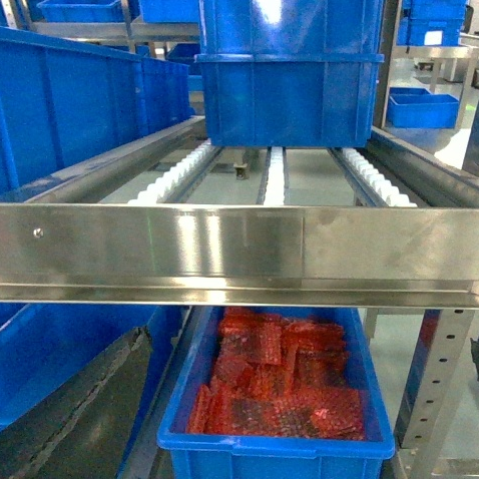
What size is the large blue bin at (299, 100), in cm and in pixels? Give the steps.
True span ≈ 31.9 cm
Endpoints: (204, 100), (373, 100)
Span in the image = 373 − 204 = 169 px
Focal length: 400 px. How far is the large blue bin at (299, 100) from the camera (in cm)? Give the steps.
Depth = focal length × true span / span in the image = 400 × 31.9 / 169 = 75.5 cm
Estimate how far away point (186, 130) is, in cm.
92.7
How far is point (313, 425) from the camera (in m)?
0.696
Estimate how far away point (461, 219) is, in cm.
33.9
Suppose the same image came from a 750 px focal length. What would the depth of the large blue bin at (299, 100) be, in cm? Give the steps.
Depth = focal length × true span / span in the image = 750 × 31.9 / 169 = 141.6 cm
